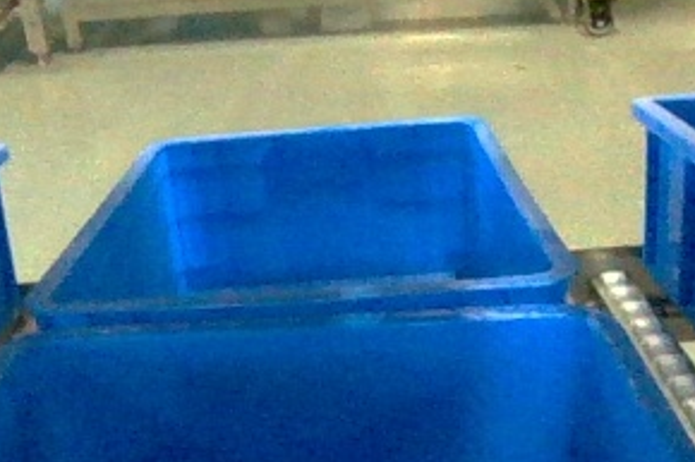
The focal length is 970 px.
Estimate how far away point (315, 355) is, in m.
0.523
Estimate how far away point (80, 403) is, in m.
0.536
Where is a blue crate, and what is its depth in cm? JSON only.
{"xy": [382, 216], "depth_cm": 95.0}
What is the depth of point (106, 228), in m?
0.728
